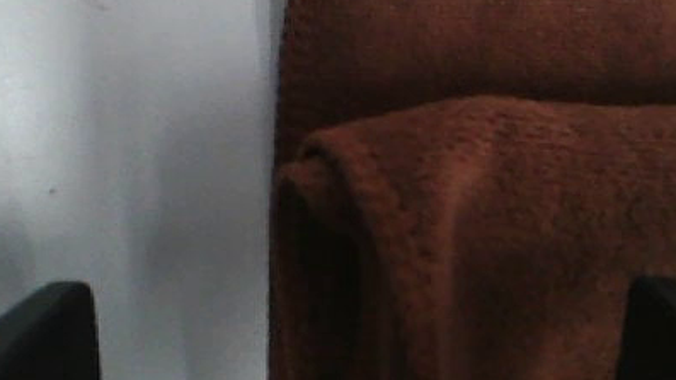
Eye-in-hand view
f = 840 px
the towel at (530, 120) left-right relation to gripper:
right
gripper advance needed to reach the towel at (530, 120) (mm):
14
